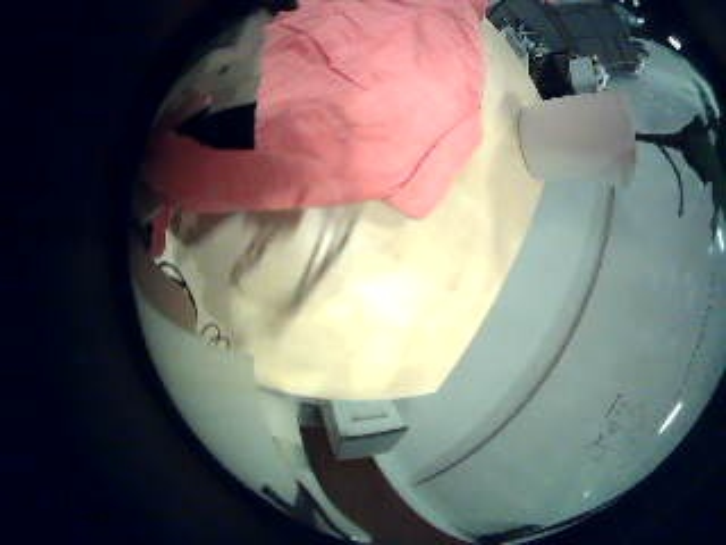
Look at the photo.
Prompt: what is distance of pixel <538, 228> to the camera
Response: 79 cm

Prompt: Let me know the depth of pixel <368, 235>.
Response: 17 cm

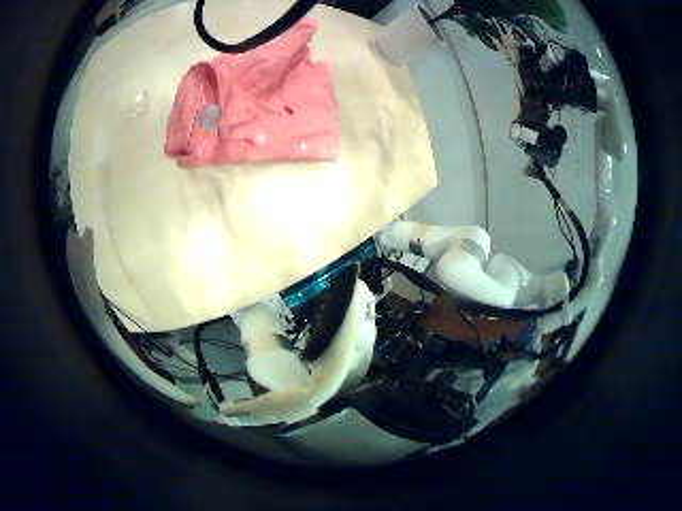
Prompt: what is distance of pixel <229, 201> to the camera
Response: 25 cm

Prompt: Let me know the depth of pixel <265, 184>.
Response: 29 cm

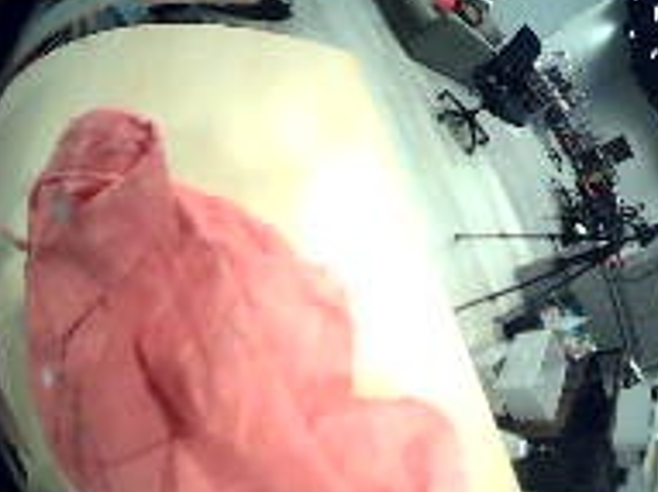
Prompt: what is distance of pixel <377, 87> to the camera
Response: 173 cm

Prompt: Let me know the depth of pixel <535, 153>.
Response: 328 cm

